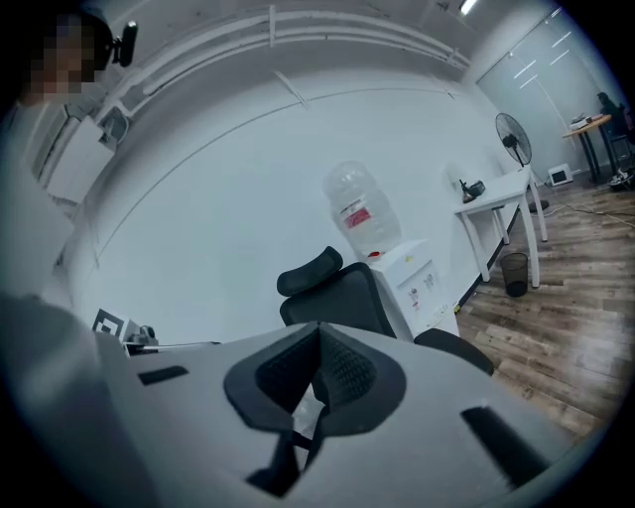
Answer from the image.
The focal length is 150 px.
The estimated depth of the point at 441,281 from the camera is 0.637 m.
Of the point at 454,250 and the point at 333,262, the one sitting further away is the point at 454,250.
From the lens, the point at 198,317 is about 0.768 m away.
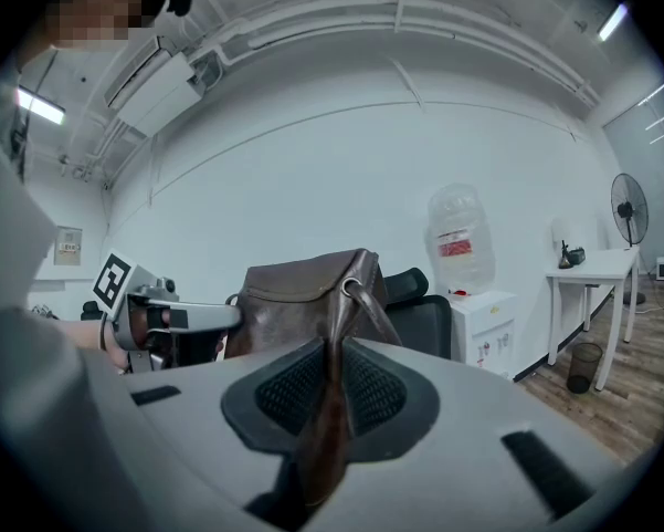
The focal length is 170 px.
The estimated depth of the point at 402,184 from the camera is 0.837 m.
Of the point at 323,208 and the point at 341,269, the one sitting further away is the point at 323,208.
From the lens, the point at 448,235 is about 0.628 m away.
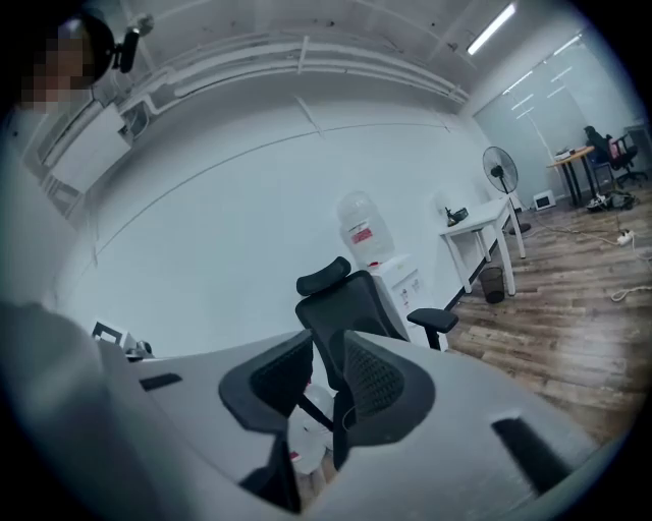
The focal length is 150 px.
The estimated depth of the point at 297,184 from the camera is 1.111 m.
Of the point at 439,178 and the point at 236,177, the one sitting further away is the point at 439,178.
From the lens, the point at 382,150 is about 1.350 m away.
